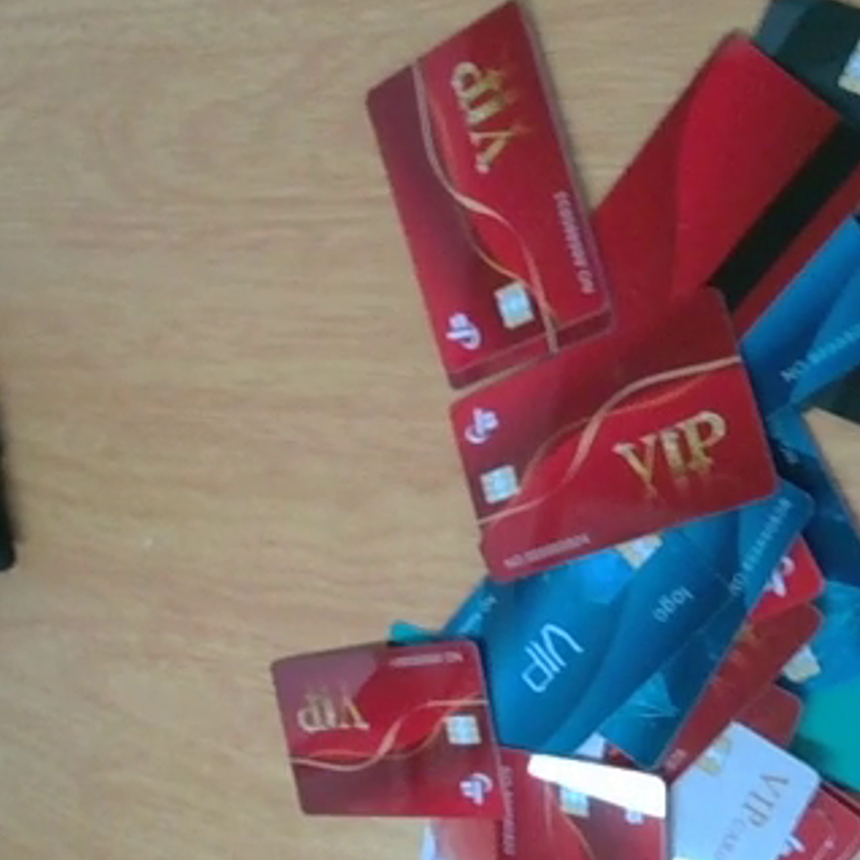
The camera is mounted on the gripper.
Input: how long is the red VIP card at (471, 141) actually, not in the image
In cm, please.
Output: roughly 8.9 centimetres
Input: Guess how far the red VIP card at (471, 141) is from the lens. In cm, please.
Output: roughly 28.9 centimetres
